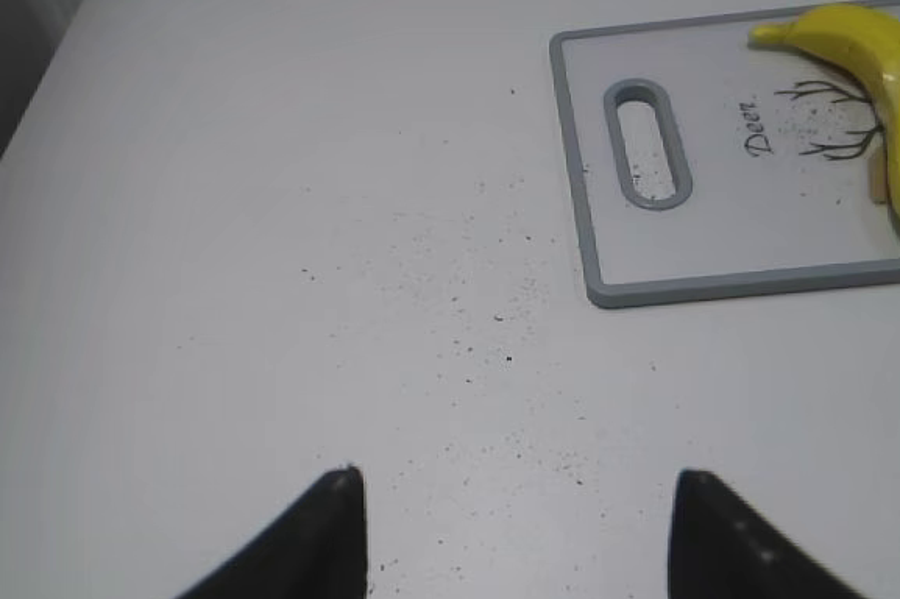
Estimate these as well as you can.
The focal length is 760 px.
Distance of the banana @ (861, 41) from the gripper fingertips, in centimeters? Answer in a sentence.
The gap is 43.3 centimetres.
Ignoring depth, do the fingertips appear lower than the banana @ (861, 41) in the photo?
Yes.
